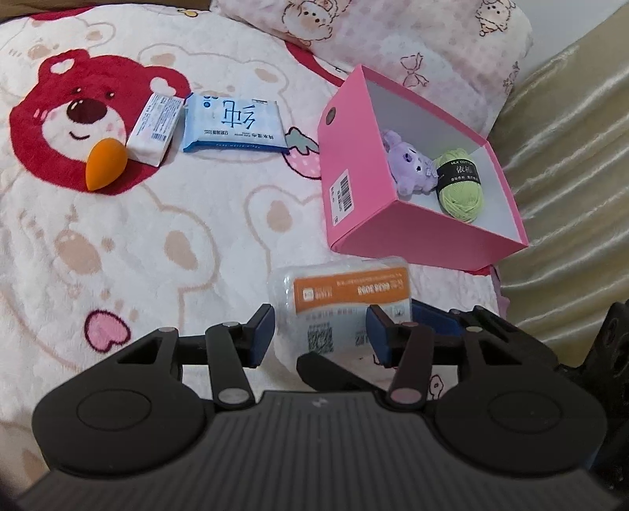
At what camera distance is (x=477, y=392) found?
0.187ft

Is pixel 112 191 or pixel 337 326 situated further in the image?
pixel 112 191

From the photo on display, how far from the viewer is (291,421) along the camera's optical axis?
5.3 centimetres

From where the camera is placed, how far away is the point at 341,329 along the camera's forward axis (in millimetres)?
145

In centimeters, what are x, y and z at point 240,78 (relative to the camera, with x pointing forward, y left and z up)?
(35.2, 10.8, 22.7)

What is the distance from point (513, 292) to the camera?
0.643 metres

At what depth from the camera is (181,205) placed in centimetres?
25.1

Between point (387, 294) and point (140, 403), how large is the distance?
0.133 m

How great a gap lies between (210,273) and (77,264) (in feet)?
0.394

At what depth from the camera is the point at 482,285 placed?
42.6cm

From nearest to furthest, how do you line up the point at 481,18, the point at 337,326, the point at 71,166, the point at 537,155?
the point at 337,326 < the point at 71,166 < the point at 481,18 < the point at 537,155

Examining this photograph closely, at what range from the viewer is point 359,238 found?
0.929 ft

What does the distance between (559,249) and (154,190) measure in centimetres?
82.9

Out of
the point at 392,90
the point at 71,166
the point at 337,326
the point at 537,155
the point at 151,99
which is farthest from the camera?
the point at 537,155

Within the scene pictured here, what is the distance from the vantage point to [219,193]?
27.8cm

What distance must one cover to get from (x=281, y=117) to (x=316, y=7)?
0.242 metres

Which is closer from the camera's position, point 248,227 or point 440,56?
point 248,227

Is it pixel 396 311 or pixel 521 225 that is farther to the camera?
pixel 521 225

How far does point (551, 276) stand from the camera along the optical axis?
1.833 ft

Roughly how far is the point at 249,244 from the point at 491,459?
0.842ft

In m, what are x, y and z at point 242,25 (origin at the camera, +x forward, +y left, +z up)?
(0.397, 0.132, 0.379)

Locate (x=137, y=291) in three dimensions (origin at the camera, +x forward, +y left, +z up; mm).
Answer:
(200, 143, -39)

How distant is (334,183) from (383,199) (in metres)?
0.090
